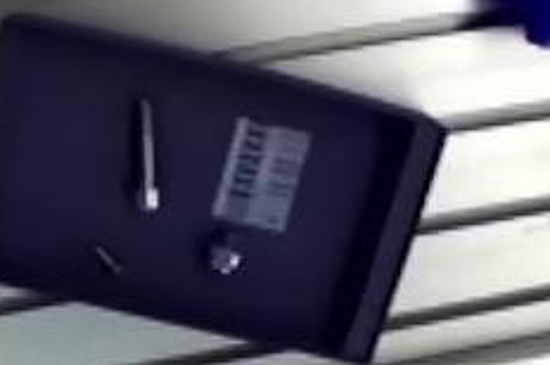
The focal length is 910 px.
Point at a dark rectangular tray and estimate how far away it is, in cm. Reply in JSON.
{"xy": [53, 209], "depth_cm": 43.6}
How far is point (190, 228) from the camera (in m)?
0.44
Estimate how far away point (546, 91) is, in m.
0.43
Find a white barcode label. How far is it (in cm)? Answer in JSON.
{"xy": [261, 171], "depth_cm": 43.3}
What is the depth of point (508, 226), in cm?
45.6
